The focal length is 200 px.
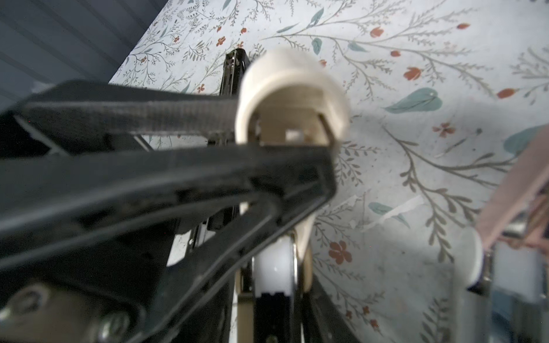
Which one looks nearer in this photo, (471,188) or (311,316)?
(311,316)

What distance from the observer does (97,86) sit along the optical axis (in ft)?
0.188

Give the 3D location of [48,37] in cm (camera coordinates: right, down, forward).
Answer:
(-44.8, -24.9, 36.1)

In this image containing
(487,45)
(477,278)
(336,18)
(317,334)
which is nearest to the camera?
(317,334)

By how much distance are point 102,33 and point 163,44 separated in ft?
0.619

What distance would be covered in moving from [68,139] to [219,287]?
6.1 cm

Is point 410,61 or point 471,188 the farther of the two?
point 410,61

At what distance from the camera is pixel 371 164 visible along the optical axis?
0.144 meters

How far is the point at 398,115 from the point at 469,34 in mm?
75

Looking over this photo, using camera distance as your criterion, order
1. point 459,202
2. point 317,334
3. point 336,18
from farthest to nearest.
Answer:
point 336,18 → point 459,202 → point 317,334

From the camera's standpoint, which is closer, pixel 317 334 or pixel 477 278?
pixel 317 334

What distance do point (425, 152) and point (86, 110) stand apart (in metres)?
0.171

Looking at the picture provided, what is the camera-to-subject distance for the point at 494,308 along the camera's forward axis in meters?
0.091

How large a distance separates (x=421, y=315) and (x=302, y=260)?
0.085m

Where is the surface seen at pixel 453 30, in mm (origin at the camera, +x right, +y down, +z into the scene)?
(135, -100, 154)

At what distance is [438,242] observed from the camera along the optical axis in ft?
0.381

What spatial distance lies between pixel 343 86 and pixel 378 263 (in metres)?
0.133

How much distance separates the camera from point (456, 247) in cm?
11.2

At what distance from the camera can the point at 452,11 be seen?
0.522 ft

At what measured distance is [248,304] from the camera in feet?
0.243

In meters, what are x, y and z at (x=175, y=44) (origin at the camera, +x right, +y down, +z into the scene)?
(-0.181, -0.216, 0.343)

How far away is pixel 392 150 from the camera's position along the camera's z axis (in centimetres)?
14.2

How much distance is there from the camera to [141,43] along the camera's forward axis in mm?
414
